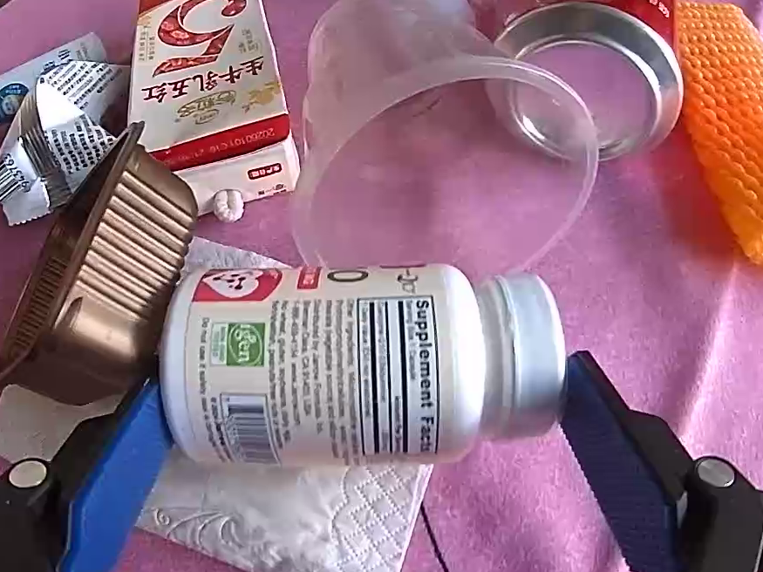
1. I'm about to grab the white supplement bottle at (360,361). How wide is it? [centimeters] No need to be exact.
about 4 centimeters
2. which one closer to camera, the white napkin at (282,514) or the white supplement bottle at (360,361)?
the white supplement bottle
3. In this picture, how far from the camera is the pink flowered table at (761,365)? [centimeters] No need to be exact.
about 13 centimeters
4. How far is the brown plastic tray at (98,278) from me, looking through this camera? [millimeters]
about 97 millimeters
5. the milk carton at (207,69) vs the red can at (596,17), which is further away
the milk carton
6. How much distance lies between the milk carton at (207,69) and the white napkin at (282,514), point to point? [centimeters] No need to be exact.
about 14 centimeters
